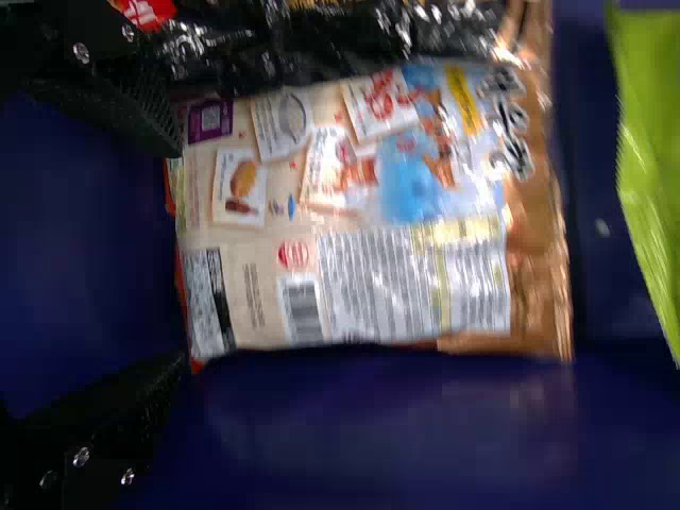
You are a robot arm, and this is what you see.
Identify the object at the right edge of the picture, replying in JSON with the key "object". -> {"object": "bright green bag or wrapper"}
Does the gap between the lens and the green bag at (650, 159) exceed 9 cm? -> yes
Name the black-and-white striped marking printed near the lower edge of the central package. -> A barcode
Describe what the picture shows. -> A printed food package lies on a dark blue surface between black gripper fingers, with a shiny black package above it and something bright green at the right.
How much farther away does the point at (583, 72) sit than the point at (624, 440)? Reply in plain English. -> The range offset of the point at (583, 72) beyond the point at (624, 440) is 6.6 cm.
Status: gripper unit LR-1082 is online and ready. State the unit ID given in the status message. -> The unit ID is LR-1082.
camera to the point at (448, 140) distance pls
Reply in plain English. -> The camera sees the point at (448, 140) at a depth of 19.6 cm.
